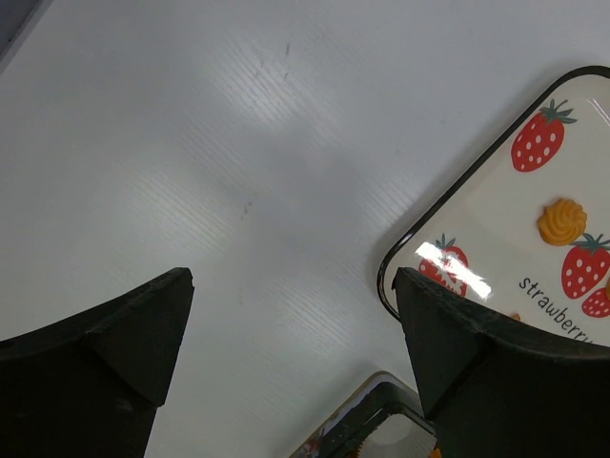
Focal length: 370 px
1. Starting from the middle of the photo, should the arm slide right or left to avoid the tray near <496, 239>?
a: left b: right
a
2. To slide the tray near <496, 239> toward the centre of the photo, which side of it should you push on, right or left?
a: left b: right
b
